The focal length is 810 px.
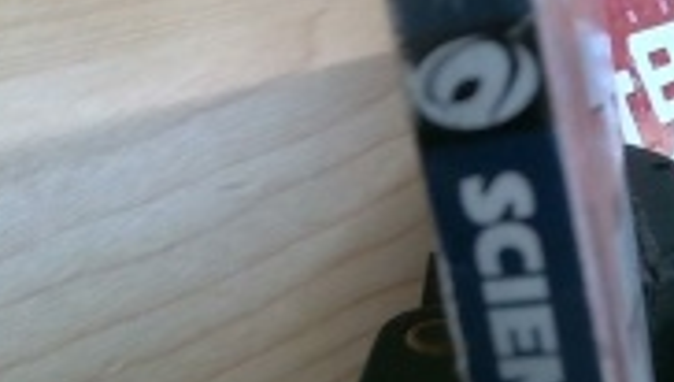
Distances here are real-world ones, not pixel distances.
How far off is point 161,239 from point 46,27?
0.153ft

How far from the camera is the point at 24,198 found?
5.78 inches

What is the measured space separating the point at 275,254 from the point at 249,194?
13 mm

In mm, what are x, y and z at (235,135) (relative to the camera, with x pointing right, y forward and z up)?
(-19, 168, 11)

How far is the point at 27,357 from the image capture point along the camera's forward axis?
136 millimetres

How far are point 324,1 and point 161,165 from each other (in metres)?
0.061

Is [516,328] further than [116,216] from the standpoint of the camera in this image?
No

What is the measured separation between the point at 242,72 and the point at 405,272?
0.054m

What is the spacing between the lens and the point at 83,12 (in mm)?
167

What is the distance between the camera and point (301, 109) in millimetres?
178

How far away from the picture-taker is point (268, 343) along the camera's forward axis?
0.497 ft

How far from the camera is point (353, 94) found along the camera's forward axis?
185mm

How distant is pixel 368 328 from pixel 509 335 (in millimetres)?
118

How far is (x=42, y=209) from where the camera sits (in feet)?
0.483

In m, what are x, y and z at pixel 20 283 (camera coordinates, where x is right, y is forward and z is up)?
(-0.049, 0.140, -0.015)

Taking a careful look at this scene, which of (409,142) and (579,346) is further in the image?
(409,142)

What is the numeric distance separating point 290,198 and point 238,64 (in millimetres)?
32

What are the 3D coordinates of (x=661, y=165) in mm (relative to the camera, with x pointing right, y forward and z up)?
(46, 109, 4)

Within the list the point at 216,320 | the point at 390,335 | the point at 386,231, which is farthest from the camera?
the point at 386,231

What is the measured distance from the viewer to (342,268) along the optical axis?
0.164m

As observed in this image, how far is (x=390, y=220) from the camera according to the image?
174 mm

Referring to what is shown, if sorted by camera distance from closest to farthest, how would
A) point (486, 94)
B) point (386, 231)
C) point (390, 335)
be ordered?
point (486, 94) < point (390, 335) < point (386, 231)

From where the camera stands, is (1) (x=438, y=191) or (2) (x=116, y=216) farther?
(2) (x=116, y=216)
